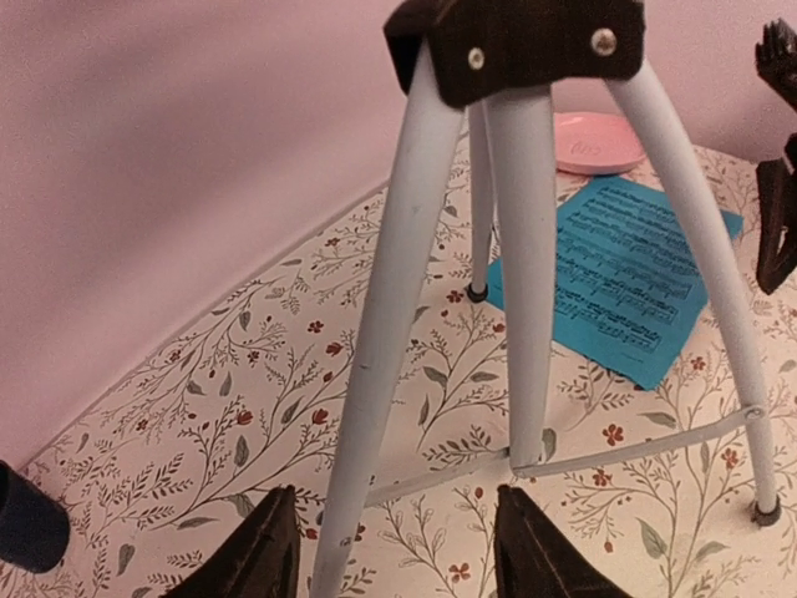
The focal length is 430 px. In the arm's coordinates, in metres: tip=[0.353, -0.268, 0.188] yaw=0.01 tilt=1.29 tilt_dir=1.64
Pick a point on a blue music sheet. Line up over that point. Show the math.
Blue music sheet: at (623, 275)
Where the gripper would land: (460, 596)
Gap right in the image ≈ 0.191 m
Gap up in the image ≈ 0.259 m
Image right, in the arm's axes = (cos(yaw), sin(yaw)) = (cos(0.01), sin(0.01)) = (1.000, 0.010)
Image up, in the arm's axes = (-sin(yaw), cos(yaw)) = (-0.010, 1.000)
Move = gap right × image right + gap up × image up = 0.191 × (1.000, 0.010) + 0.259 × (-0.010, 1.000) = (0.188, 0.261) m
Target = tip + move = (0.353, -0.268) + (0.188, 0.261) = (0.541, -0.007) m
Length of the move = √(0.188² + 0.261²) = 0.322 m
Lined up before moving (within 0.02 m)? 0.322 ≥ 0.02, so no
